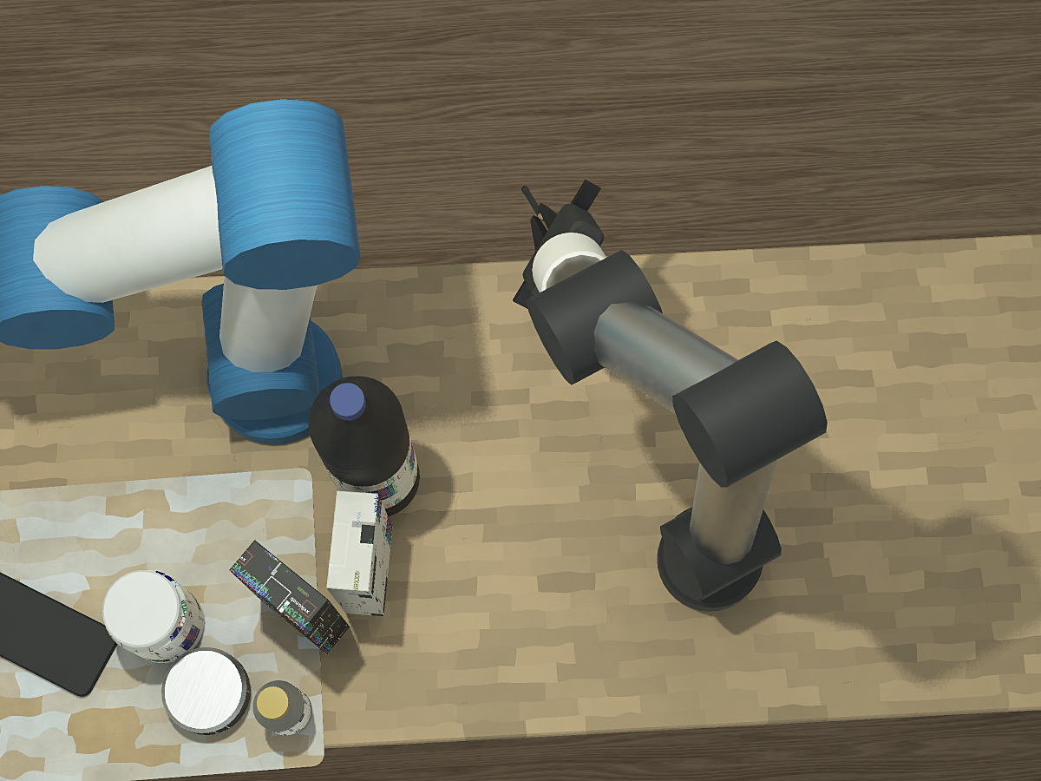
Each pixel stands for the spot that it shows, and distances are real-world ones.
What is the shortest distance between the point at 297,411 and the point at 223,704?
0.987ft

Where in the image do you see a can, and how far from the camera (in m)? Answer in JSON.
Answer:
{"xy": [206, 691], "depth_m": 1.651}

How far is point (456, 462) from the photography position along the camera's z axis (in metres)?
1.750

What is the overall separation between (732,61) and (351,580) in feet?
4.963

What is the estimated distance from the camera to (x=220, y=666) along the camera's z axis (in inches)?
65.26

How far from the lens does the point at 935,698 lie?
1.681m

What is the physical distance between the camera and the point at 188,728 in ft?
5.391

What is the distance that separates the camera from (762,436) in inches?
48.49

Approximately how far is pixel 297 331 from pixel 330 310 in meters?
0.284

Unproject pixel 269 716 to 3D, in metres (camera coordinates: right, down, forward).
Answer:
(-0.238, 0.309, 1.571)

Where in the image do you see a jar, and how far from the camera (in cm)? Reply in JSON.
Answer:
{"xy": [153, 616], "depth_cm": 158.9}

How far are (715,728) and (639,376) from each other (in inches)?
50.77

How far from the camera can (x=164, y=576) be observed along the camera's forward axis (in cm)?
161.7

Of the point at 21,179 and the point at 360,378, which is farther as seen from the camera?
the point at 21,179

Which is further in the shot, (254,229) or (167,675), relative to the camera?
(167,675)

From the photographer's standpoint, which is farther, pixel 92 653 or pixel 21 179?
pixel 21 179

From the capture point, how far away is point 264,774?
245.9 centimetres

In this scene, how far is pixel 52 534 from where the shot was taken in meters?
1.730

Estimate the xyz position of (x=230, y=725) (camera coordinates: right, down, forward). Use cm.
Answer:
(-29.1, 33.7, 166.2)
